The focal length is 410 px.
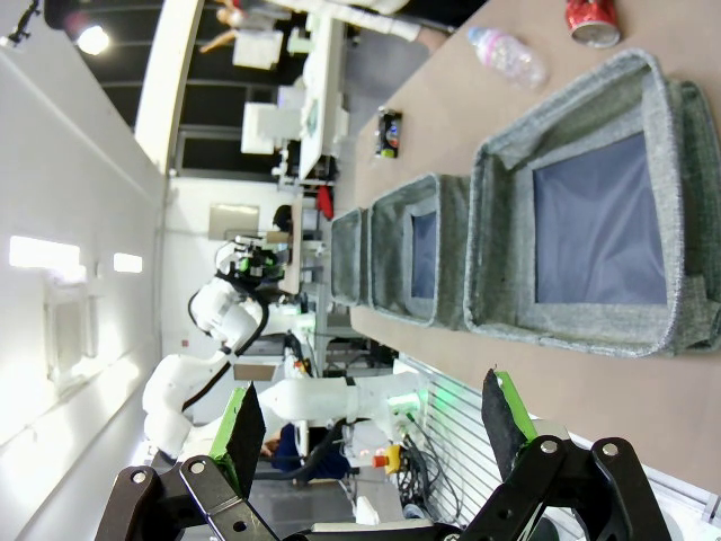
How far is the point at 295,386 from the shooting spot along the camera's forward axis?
0.968 m

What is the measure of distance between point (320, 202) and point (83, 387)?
3899 millimetres

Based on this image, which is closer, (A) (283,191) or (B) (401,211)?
(B) (401,211)

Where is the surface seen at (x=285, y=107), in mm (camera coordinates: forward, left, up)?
(4612, 878, 2096)

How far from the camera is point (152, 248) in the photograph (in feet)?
17.594

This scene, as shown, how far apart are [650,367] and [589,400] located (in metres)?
0.085

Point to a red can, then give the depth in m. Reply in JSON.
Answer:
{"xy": [592, 19], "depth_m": 0.283}

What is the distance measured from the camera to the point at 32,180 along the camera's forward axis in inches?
79.29

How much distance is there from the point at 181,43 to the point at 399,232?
18.985ft

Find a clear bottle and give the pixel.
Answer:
(509, 54)

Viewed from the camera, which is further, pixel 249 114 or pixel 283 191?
pixel 283 191

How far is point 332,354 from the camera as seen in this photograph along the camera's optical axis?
2.582 meters

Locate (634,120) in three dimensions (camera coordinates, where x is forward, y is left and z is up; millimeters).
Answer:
(290, -249, 145)

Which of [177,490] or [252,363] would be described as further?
[252,363]

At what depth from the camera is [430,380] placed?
1.011 metres

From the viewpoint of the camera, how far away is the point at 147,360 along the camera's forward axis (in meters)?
4.798

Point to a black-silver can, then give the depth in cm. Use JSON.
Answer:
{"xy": [388, 133], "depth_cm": 88.3}

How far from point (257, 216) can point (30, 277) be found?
412.4cm

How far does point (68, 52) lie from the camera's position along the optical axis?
7.069 feet

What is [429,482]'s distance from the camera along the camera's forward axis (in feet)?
3.122
